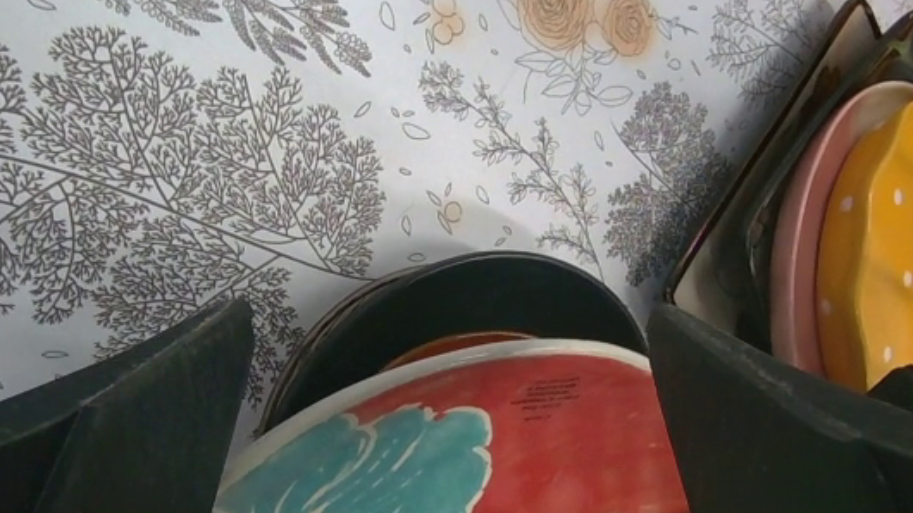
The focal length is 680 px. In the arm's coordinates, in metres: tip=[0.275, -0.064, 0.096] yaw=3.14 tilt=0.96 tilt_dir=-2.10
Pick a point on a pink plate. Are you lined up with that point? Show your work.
Pink plate: at (796, 345)
Spot straight below the gripper: (303, 276)
Gap right in the image ≈ 0.199 m
Gap up in the image ≈ -0.040 m
Image right, in the arm's axes = (cos(yaw), sin(yaw)) = (cos(3.14), sin(3.14)) = (-1.000, 0.002)
Image up, in the arm's axes = (-sin(yaw), cos(yaw)) = (-0.002, -1.000)
Move = gap right × image right + gap up × image up = 0.199 × (-1.000, 0.002) + (-0.040) × (-0.002, -1.000) = (-0.199, 0.040) m
Goal = tip + move = (0.275, -0.064) + (-0.199, 0.040) = (0.076, -0.024) m
Distance to move = √((-0.199)² + 0.040²) = 0.203 m
Lined up (within 0.02 m)? 0.203 ≥ 0.02, so no
